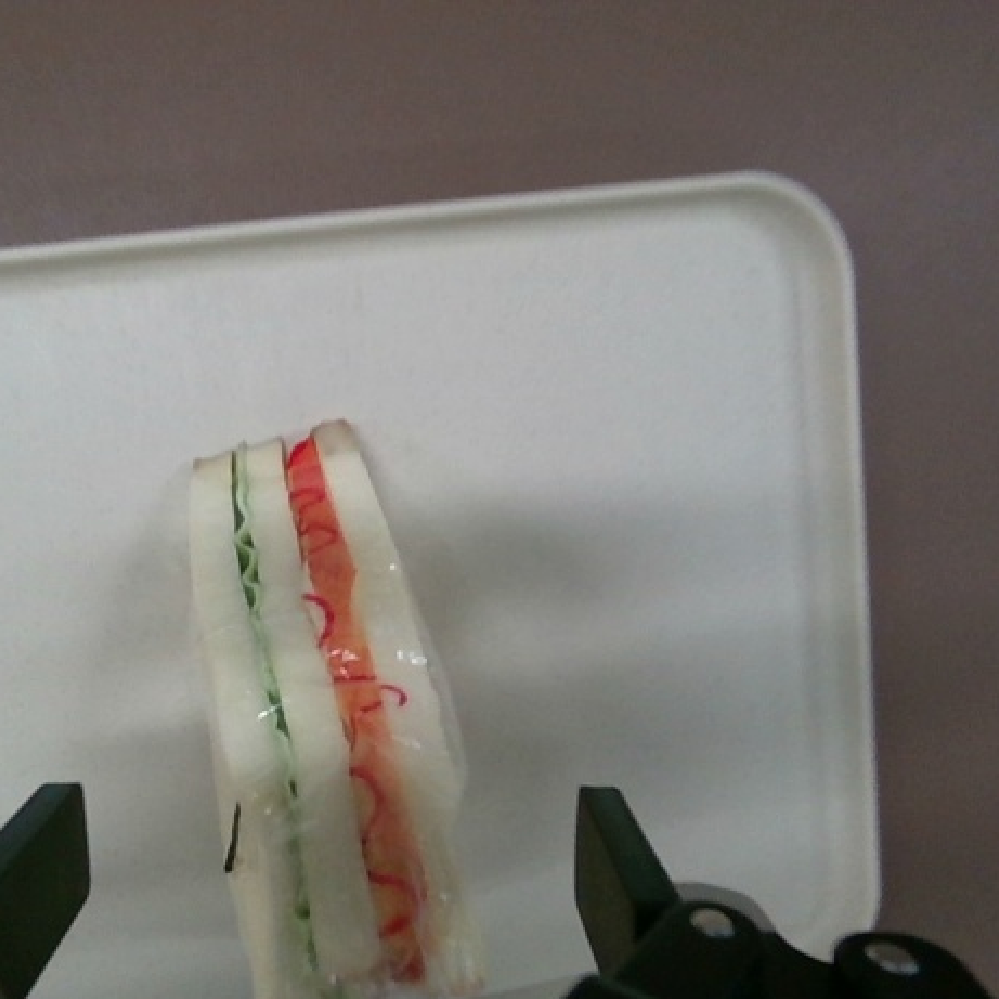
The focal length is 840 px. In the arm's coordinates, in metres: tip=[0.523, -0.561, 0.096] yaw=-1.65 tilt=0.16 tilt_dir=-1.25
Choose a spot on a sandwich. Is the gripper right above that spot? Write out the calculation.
Sandwich: pixel (332, 740)
Going straight down, the gripper lands at: (334, 781)
Gap right in the picture ≈ -0.001 m
Gap up in the picture ≈ 0.008 m
Picture right, in the arm's axes = (cos(yaw), sin(yaw)) = (cos(-1.65), sin(-1.65)) = (-0.079, -0.997)
Picture up, in the arm's axes = (-sin(yaw), cos(yaw)) = (0.997, -0.079)
Move = gap right · picture right + gap up · picture up = -0.001 · (-0.079, -0.997) + 0.008 · (0.997, -0.079) = (0.008, 0.000) m
Target = tip + move = (0.523, -0.561) + (0.008, 0.000) = (0.531, -0.561) m
Distance to move = √(0.008² + 0.000²) = 0.008 m
Lined up (within 0.02 m)? 0.008 < 0.02, so yes
